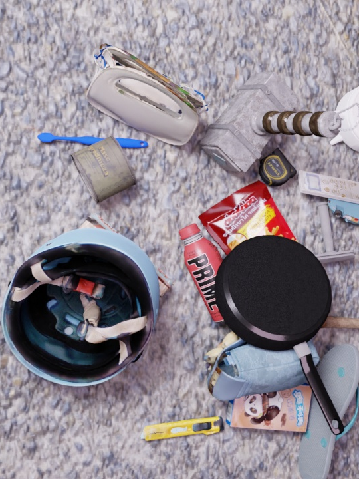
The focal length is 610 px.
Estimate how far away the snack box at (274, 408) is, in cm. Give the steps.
Edges: (231, 403), (310, 408)
Real size ≈ 14.5 cm
Size in pixels = √((310 − 231)² + (408 − 403)²) = 79 px
Distance = focal length × real size / size in pixels = 610 × 14.5 / 79 = 112.0 cm
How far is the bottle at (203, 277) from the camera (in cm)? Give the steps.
Edges: (179, 231), (223, 321)
Real size ≈ 17.7 cm
Size in pixels = √((223 − 179)² + (321 − 231)²) = 100 px
Distance = focal length × real size / size in pixels = 610 × 17.7 / 100 = 108.0 cm
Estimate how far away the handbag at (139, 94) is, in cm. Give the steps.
Edges: (95, 60), (199, 118)
Real size ≈ 19.1 cm
Size in pixels = √((199 − 95)² + (118 − 60)²) = 119 px
Distance = focal length × real size / size in pixels = 610 × 19.1 / 119 = 97.9 cm
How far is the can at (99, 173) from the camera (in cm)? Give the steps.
Edges: (92, 144), (116, 193)
Real size ≈ 9.1 cm
Size in pixels = √((116 − 92)² + (193 − 144)²) = 55 px
Distance = focal length × real size / size in pixels = 610 × 9.1 / 55 = 100.9 cm
